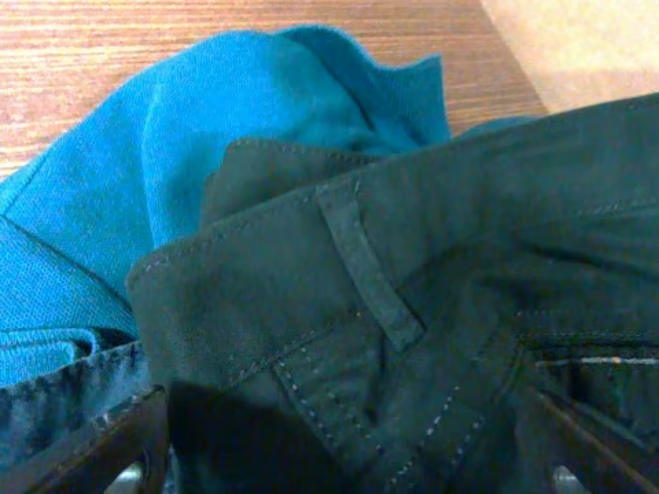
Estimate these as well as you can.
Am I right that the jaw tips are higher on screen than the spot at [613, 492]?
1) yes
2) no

1

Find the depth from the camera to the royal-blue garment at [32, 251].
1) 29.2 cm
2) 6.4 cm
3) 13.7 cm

3

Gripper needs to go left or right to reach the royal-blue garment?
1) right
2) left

2

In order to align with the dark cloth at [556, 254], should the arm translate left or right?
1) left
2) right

2

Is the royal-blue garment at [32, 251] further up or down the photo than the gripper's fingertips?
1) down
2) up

2

